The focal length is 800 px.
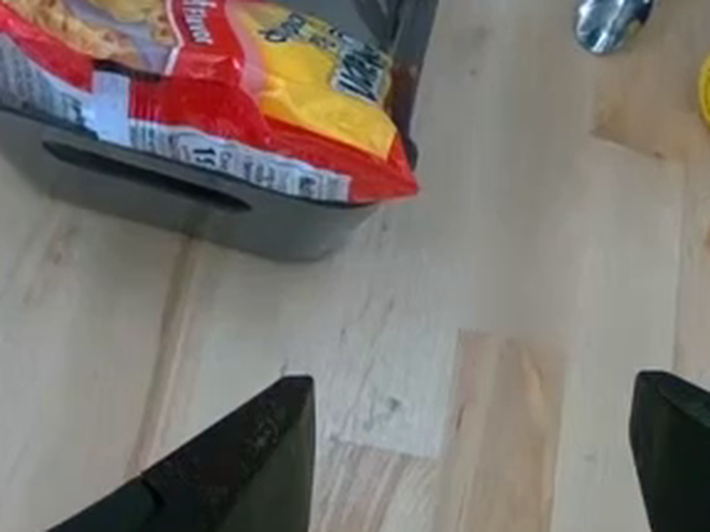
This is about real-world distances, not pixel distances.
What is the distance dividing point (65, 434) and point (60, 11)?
0.137 m

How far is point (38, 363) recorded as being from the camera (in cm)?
26.5

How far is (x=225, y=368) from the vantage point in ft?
0.899

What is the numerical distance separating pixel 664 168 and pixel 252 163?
20.6 centimetres

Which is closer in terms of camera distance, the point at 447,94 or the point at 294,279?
the point at 294,279

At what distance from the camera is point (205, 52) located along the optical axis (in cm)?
18.9

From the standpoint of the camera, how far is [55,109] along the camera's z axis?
198 millimetres

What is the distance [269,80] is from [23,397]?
5.54 inches

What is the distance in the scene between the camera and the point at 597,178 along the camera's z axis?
321mm

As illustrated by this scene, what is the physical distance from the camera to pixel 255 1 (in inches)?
9.31

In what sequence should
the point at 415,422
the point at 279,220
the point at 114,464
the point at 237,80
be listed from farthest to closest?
the point at 415,422, the point at 114,464, the point at 279,220, the point at 237,80

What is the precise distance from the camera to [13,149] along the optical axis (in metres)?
0.236

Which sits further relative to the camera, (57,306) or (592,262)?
(592,262)

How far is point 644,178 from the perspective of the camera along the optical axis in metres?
0.326

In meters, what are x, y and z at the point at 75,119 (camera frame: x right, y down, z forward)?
(-0.068, -0.036, 0.199)

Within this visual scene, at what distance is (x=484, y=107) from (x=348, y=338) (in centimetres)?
11.2

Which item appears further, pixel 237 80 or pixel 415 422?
pixel 415 422

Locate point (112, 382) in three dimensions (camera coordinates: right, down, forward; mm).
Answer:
(-79, 38, 267)

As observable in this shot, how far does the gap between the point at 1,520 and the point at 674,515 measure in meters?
0.220

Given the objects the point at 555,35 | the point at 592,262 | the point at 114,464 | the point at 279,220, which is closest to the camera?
the point at 279,220

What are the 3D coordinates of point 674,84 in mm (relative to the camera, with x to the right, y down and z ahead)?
(140, -80, 342)

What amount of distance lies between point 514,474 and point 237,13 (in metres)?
0.179

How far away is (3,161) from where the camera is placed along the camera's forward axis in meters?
0.281
